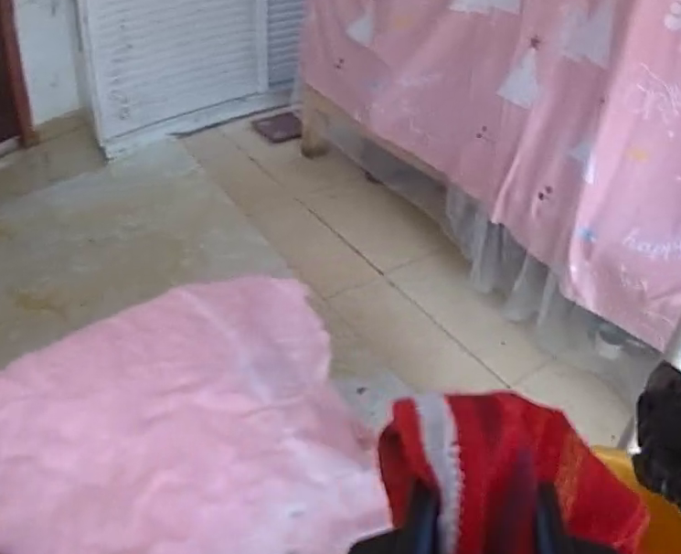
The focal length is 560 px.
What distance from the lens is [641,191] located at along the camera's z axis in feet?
3.394

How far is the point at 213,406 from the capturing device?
0.258 metres

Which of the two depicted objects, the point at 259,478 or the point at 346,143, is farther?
the point at 346,143

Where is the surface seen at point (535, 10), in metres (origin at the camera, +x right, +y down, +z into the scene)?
(0.406, -0.635, 1.151)

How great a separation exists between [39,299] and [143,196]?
0.574 metres

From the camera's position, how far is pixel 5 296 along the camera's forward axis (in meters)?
1.594

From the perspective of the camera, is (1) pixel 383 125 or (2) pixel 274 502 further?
(1) pixel 383 125

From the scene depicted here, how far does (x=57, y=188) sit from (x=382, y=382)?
165.0 centimetres

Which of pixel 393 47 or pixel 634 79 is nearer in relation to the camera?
pixel 634 79

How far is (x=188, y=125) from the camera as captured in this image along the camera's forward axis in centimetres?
237.8

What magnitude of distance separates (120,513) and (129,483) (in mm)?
15

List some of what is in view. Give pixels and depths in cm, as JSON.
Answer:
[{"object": "crinkled pink cloth", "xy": [218, 356], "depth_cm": 28.3}, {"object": "table", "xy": [127, 411], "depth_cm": 25.7}]

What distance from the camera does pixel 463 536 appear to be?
0.315 feet

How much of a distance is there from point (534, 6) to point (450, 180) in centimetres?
51.2

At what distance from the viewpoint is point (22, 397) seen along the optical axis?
0.271 meters

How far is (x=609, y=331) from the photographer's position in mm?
1209

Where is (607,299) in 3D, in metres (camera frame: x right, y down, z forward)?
(0.570, 0.038, 1.116)

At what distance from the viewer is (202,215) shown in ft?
6.074
